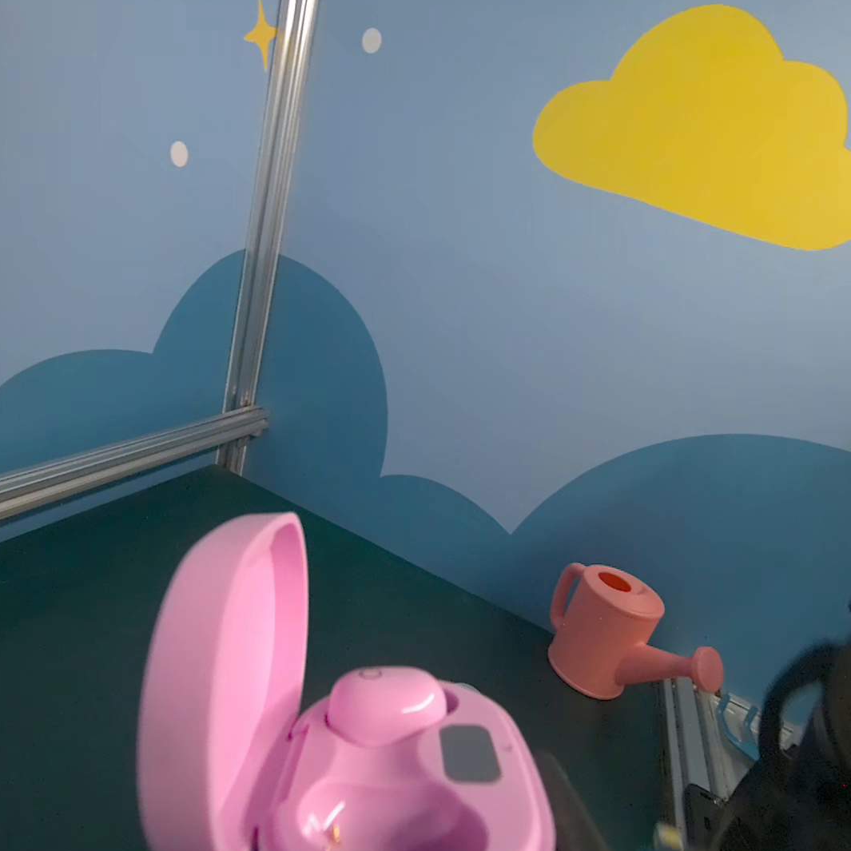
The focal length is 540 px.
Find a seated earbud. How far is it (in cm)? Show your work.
Pixel: (383, 705)
Edge pixels: (327, 719), (442, 688)
Apparent span = √((442 - 327)² + (719 - 688)²) = 119 px
Actual span ≈ 1.9 cm
Distance from the camera = focal length × actual span / apparent span = 540 × 1.9 / 119 = 8.6 cm
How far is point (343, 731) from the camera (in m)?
0.084
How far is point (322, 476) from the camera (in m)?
0.817
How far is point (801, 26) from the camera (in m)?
0.504
